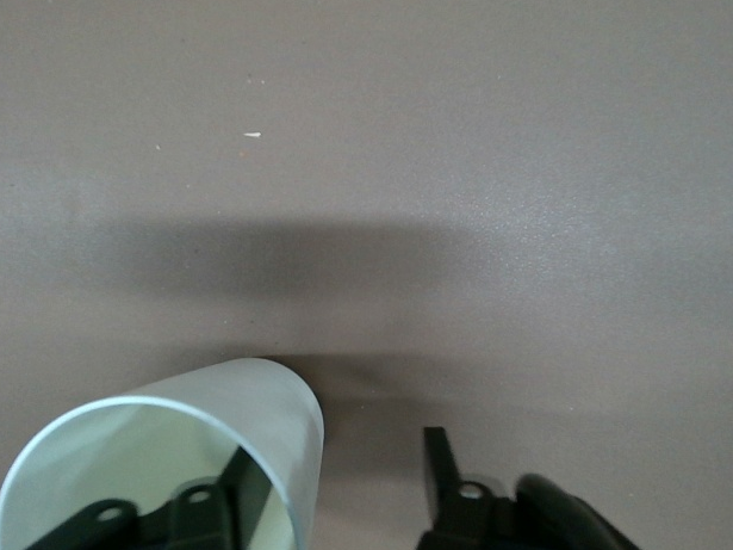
- distance camera to the surface at 612,328: 174mm.
- distance from camera to the surface at 86,242: 190mm.
- depth reading for the surface at 411,19: 174mm.
- the surface at 13,13 camera depth: 187mm.
- depth of the surface at 538,426: 178mm.
- camera range to the surface at 179,90: 183mm.
- dist the surface at 411,19 to the surface at 612,328: 140mm.
- the surface at 704,276 depth value: 170mm.
